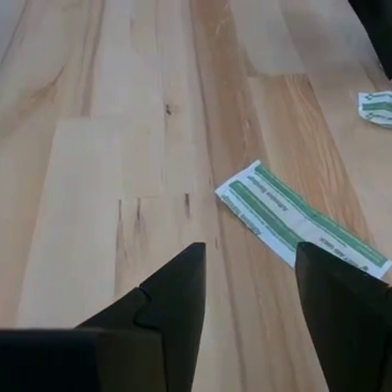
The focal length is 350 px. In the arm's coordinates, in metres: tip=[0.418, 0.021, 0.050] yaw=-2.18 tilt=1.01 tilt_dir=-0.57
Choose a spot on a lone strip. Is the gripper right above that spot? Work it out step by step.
Lone strip: pixel (299, 214)
Going straight down, the gripper lands at: (253, 323)
Offset right in the picture ≈ 0.027 m
Offset up in the picture ≈ 0.056 m
Picture right, in the arm's axes = (cos(yaw), sin(yaw)) = (cos(-2.18), sin(-2.18)) = (-0.572, -0.820)
Picture up, in the arm's axes = (-sin(yaw), cos(yaw)) = (0.820, -0.572)
Move = offset right · picture right + offset up · picture up = 0.027 · (-0.572, -0.820) + 0.056 · (0.820, -0.572) = (0.030, -0.054) m
Goal = tip + move = (0.418, 0.021) + (0.030, -0.054) = (0.448, -0.033) m
Distance to move = √(0.030² + (-0.054)²) = 0.062 m
Lined up (within 0.02 m)? 0.062 ≥ 0.02, so no
